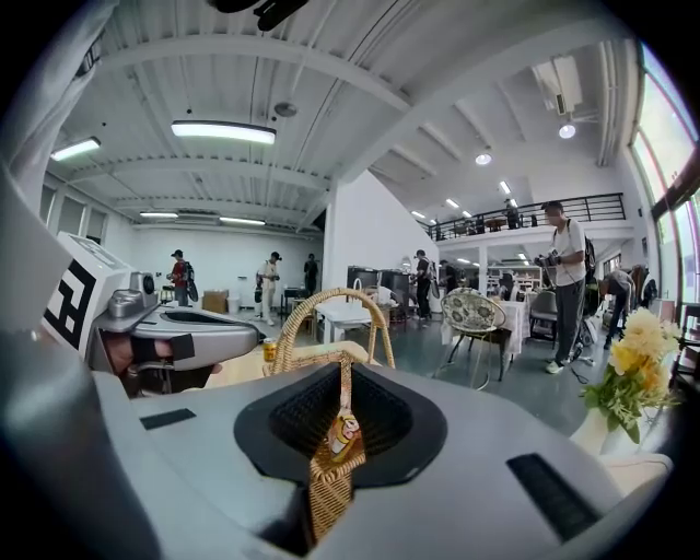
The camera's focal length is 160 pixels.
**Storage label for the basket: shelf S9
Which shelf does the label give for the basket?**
The label gives shelf S9 for the basket.

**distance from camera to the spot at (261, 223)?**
3.91 metres, roughly.

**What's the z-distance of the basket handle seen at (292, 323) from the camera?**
Its depth is about 0.15 metres.

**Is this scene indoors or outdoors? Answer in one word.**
Indoors

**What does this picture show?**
A fisheye view from a grey gripper shows a woven handle close up, with flowers to the right and several people standing around a large white room.

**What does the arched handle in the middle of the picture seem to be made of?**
Woven wicker or rattan

